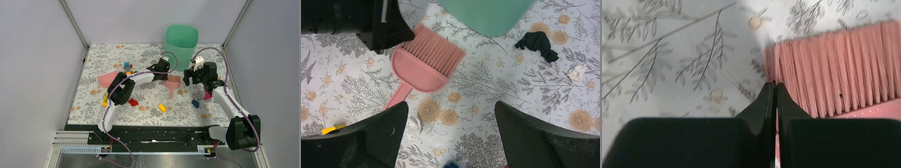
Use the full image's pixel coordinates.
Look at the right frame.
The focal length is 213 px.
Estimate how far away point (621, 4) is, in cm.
12.7
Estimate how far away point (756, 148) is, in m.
0.05
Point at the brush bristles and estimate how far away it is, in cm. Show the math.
Pixel: (844, 73)
Edge pixels: (830, 32), (845, 112)
Size in pixels = sqrt((845 - 830)^2 + (112 - 32)^2) = 81 px
Actual size ≈ 6.1 cm
Distance from the camera = focal length * actual size / size in pixels = 213 * 6.1 / 81 = 16.0 cm
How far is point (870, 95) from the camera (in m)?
0.16
